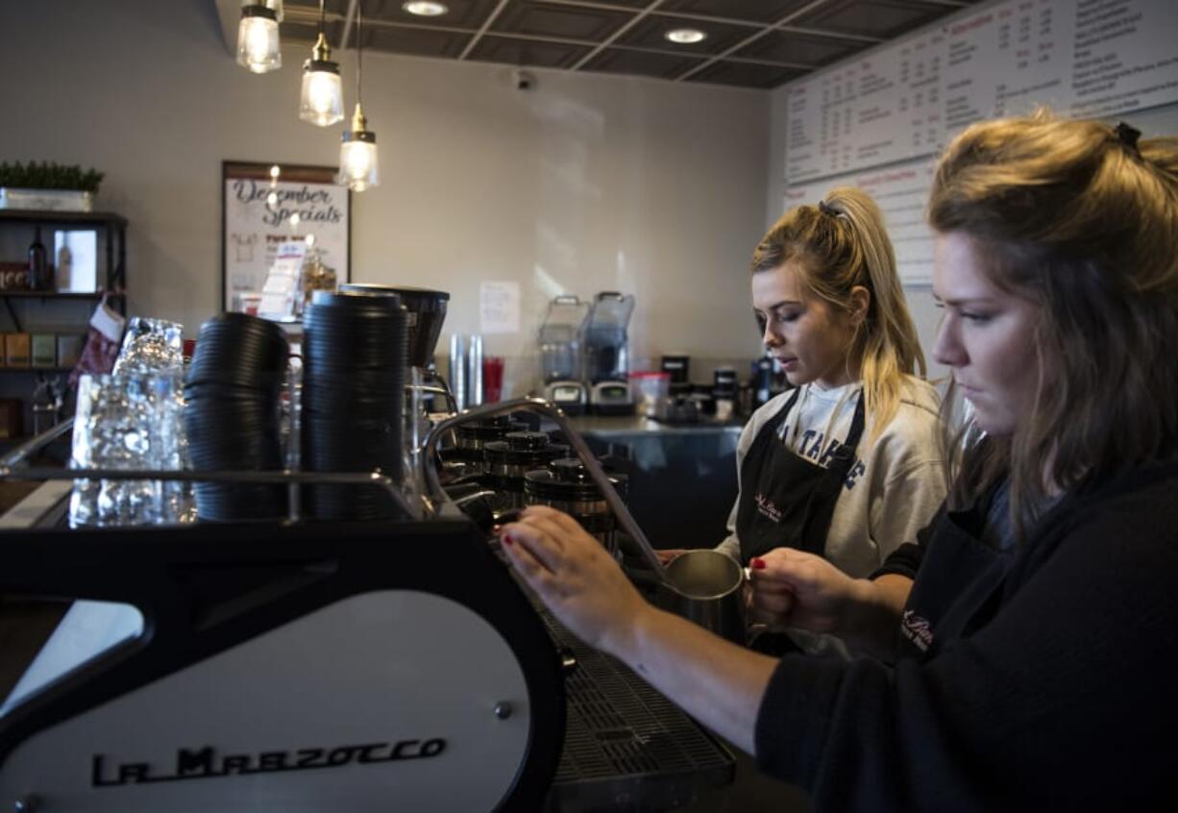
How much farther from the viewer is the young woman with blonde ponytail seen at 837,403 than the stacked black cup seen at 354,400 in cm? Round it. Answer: 95 cm
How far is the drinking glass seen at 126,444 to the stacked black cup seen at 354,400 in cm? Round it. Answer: 24 cm
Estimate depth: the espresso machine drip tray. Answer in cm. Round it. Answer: 150 cm
